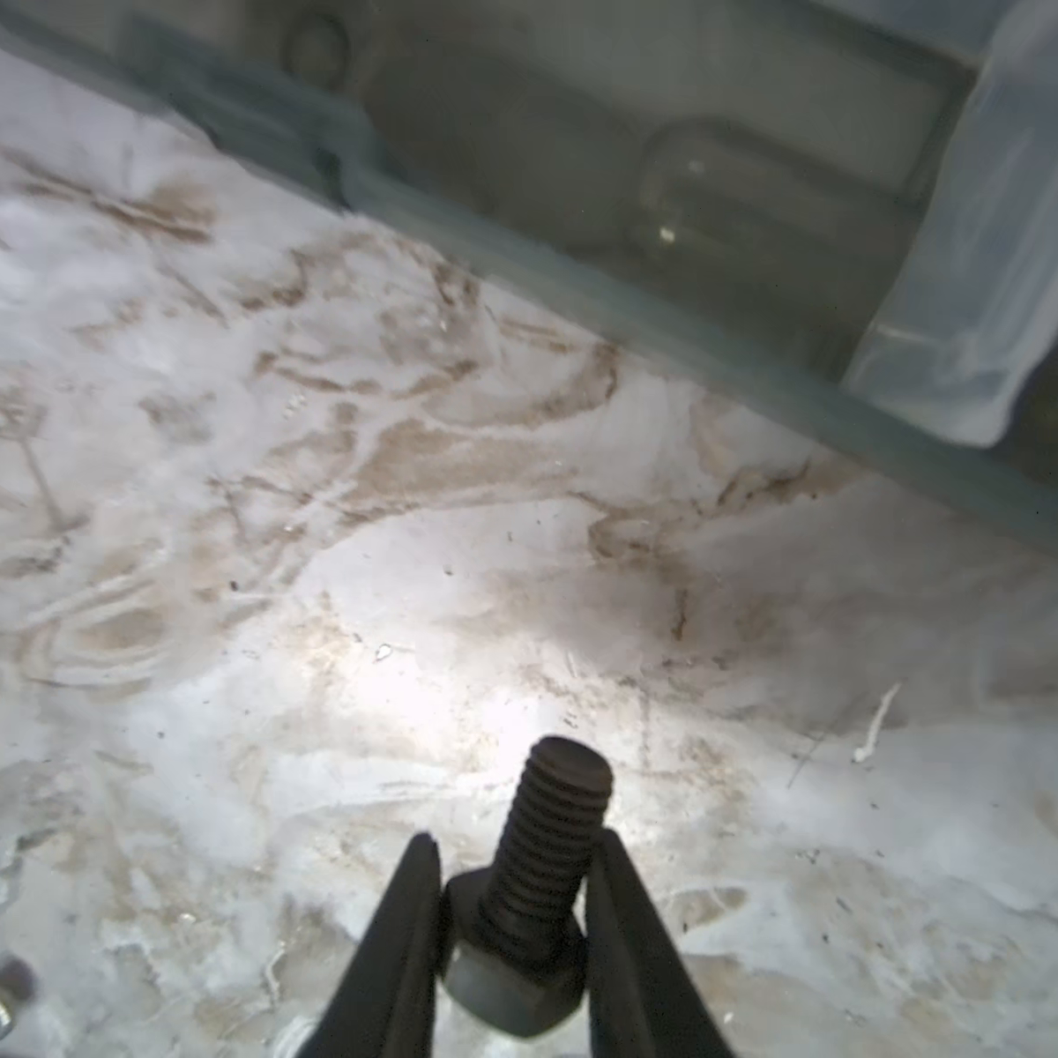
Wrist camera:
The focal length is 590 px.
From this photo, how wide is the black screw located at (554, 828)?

~1.3 centimeters

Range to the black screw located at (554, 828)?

~8.1 centimeters

